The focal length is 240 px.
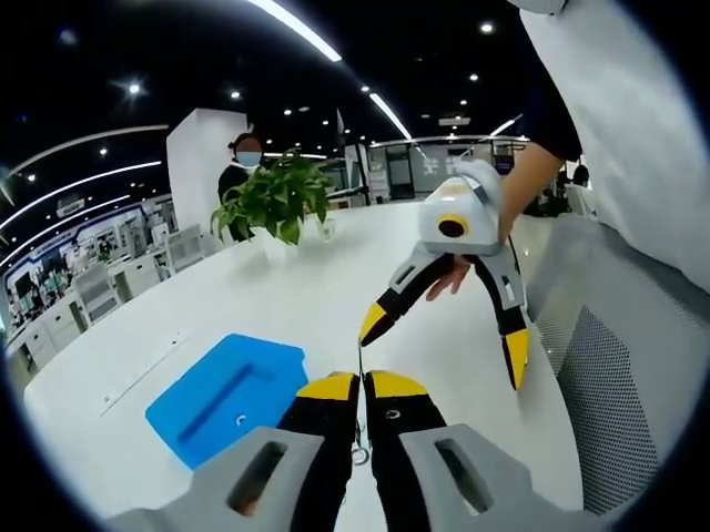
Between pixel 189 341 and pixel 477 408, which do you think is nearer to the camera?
pixel 477 408

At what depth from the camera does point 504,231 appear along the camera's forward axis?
22.3 centimetres

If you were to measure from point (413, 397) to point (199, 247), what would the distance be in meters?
2.814

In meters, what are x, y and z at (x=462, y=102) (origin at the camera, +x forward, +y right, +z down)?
(3.780, 2.197, -3.545)

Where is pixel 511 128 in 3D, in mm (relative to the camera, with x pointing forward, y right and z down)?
(4354, 3962, -3626)

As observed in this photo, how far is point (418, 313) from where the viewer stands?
347 mm

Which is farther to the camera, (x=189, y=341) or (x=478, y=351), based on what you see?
(x=189, y=341)

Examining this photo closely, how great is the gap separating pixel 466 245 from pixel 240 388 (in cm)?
29.6

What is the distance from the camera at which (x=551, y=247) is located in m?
0.278

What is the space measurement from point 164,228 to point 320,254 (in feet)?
10.519

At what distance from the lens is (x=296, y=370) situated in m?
0.214

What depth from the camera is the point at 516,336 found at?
15.6 cm

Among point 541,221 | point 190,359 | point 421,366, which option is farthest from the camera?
point 541,221

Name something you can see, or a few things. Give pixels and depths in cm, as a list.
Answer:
- potted plant (272, 201): 59.0 cm

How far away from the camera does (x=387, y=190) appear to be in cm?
557.7

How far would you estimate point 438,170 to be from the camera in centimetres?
513.4

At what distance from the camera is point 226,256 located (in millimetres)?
931

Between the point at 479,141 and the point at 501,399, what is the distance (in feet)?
20.358
